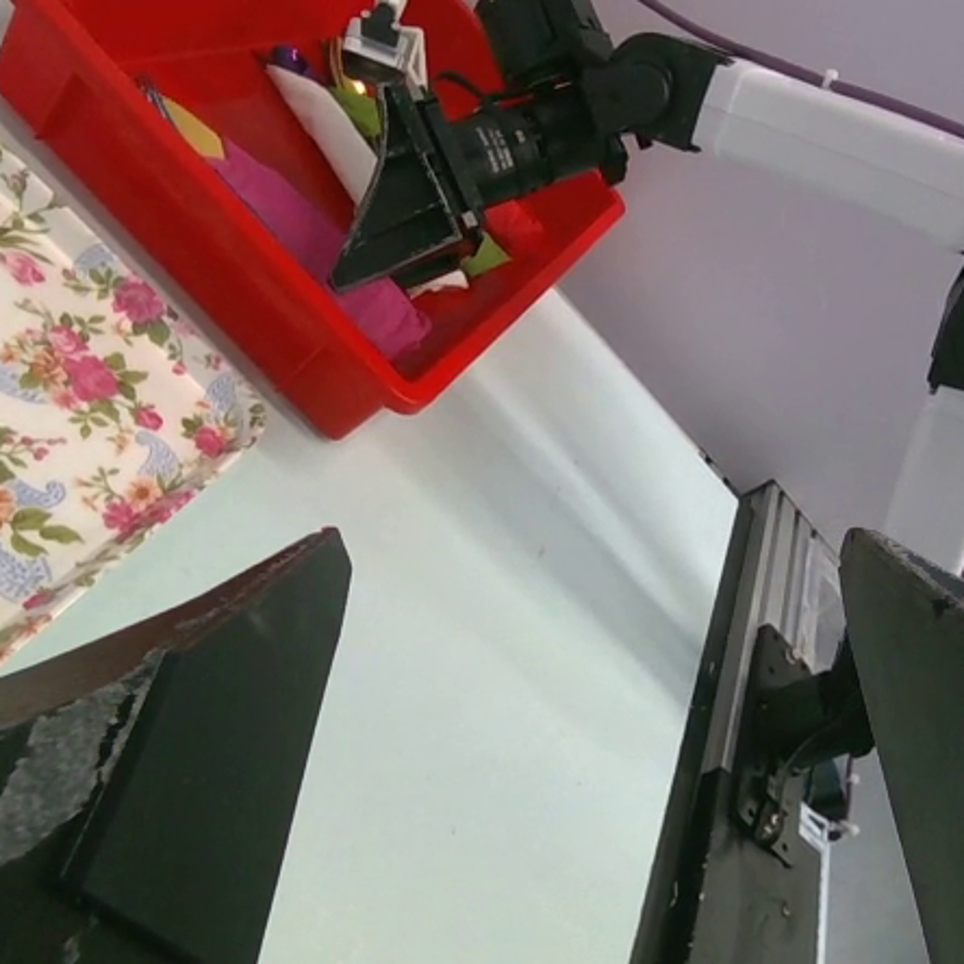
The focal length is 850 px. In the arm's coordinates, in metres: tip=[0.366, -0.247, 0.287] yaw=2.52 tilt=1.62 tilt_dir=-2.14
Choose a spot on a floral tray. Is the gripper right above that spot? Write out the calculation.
Floral tray: at (68, 411)
Where the gripper would land: (44, 897)
Error right in the image ~ -0.072 m (measured in the arm's xy plane; from this camera angle, the point appears right of the landing spot)
Error up in the image ~ 0.188 m
Image right, in the arm's axes = (cos(yaw), sin(yaw)) = (cos(2.52), sin(2.52)) = (-0.813, 0.582)
Image up, in the arm's axes = (-sin(yaw), cos(yaw)) = (-0.582, -0.813)
Move = error right * image right + error up * image up = -0.072 * (-0.813, 0.582) + 0.188 * (-0.582, -0.813) = (-0.051, -0.195) m
Target = tip + move = (0.366, -0.247) + (-0.051, -0.195) = (0.315, -0.442) m
Length of the move = sqrt((-0.051)**2 + (-0.195)**2) = 0.202 m
Lined up (within 0.02 m)? 0.202 >= 0.02, so no
